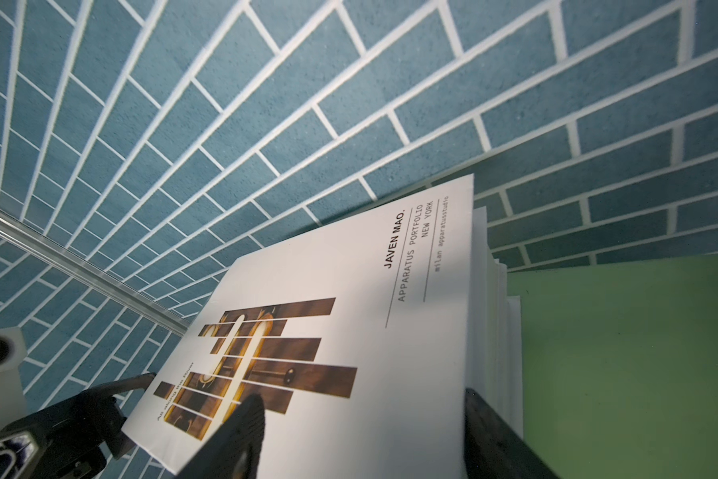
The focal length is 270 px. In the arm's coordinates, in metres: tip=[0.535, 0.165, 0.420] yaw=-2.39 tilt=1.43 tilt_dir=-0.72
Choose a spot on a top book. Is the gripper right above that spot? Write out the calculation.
Top book: at (330, 326)
Where the gripper would land: (375, 422)
Gap right in the picture ≈ -0.027 m
Gap up in the picture ≈ 0.055 m
Picture right, in the arm's axes = (cos(yaw), sin(yaw)) = (cos(-2.39), sin(-2.39)) = (-0.731, -0.683)
Picture up, in the arm's axes = (-sin(yaw), cos(yaw)) = (0.683, -0.731)
Move = gap right * picture right + gap up * picture up = -0.027 * (-0.731, -0.683) + 0.055 * (0.683, -0.731) = (0.057, -0.022) m
Target = tip + move = (0.535, 0.165) + (0.057, -0.022) = (0.592, 0.143) m
Length of the move = sqrt(0.057^2 + (-0.022)^2) = 0.061 m
Lined up (within 0.02 m)? 0.061 >= 0.02, so no
